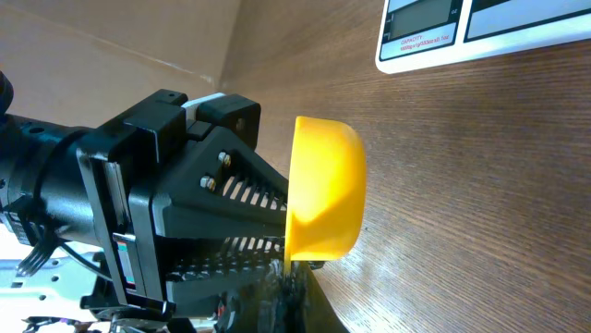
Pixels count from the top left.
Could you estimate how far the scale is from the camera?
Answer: The z-distance from the camera to the scale is 193 mm.
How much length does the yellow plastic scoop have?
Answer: Lengthwise, the yellow plastic scoop comes in at around 48 mm.
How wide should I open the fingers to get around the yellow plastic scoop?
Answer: The physical width of the yellow plastic scoop comes out to 25 mm.
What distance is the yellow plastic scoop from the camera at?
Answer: The camera sees the yellow plastic scoop at a depth of 95 mm.
